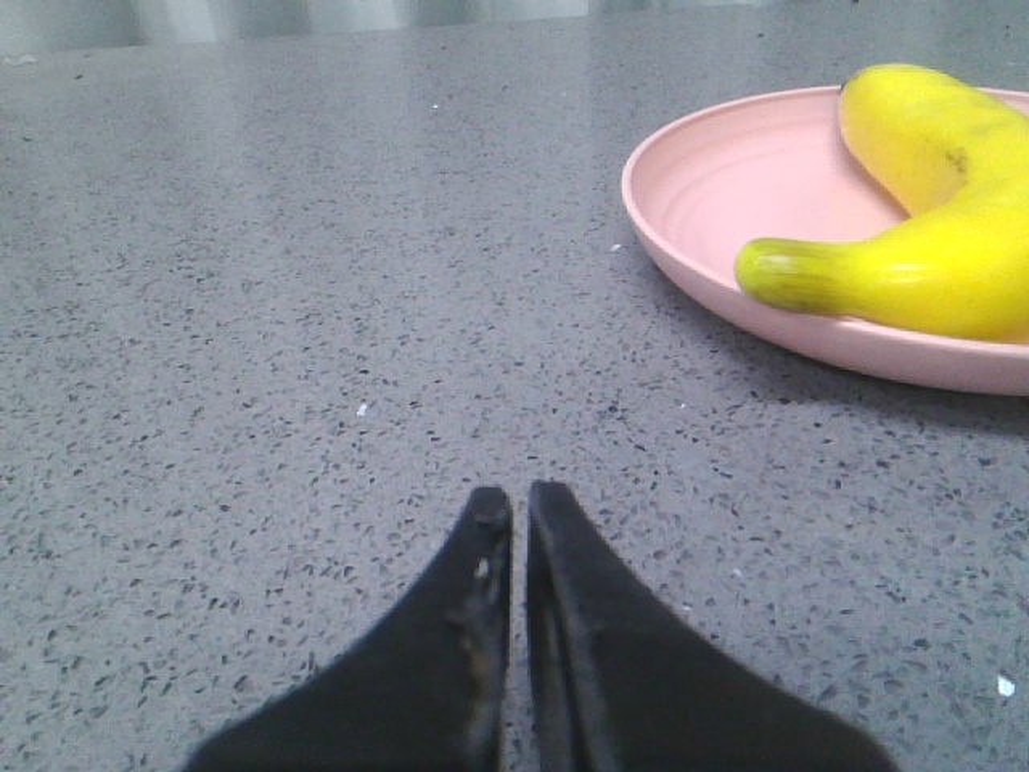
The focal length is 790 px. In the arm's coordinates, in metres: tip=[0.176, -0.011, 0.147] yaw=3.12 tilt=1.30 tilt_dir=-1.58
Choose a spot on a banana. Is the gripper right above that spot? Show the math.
Banana: pixel (934, 242)
Where the gripper would land: (512, 727)
Offset right in the picture ≈ 0.099 m
Offset up in the picture ≈ 0.093 m
Picture right, in the arm's axes = (cos(yaw), sin(yaw)) = (cos(3.12), sin(3.12)) = (-1.000, 0.022)
Picture up, in the arm's axes = (-sin(yaw), cos(yaw)) = (-0.022, -1.000)
Move = offset right × picture right + offset up × picture up = 0.099 × (-1.000, 0.022) + 0.093 × (-0.022, -1.000) = (-0.101, -0.091) m
Target = tip + move = (0.176, -0.011) + (-0.101, -0.091) = (0.075, -0.102) m
Length of the move = √((-0.101)² + (-0.091)²) = 0.136 m
Lined up (within 0.02 m)? 0.136 ≥ 0.02, so no
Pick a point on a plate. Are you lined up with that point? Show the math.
Plate: pixel (725, 187)
Where the gripper would land: (512, 727)
Offset right in the picture ≈ 0.084 m
Offset up in the picture ≈ 0.218 m
Picture right, in the arm's axes = (cos(yaw), sin(yaw)) = (cos(3.12), sin(3.12)) = (-1.000, 0.022)
Picture up, in the arm's axes = (-sin(yaw), cos(yaw)) = (-0.022, -1.000)
Move = offset right × picture right + offset up × picture up = 0.084 × (-1.000, 0.022) + 0.218 × (-0.022, -1.000) = (-0.089, -0.216) m
Target = tip + move = (0.176, -0.011) + (-0.089, -0.216) = (0.087, -0.227) m
Length of the move = √((-0.089)² + (-0.216)²) = 0.234 m
Lined up (within 0.02 m)? 0.234 ≥ 0.02, so no
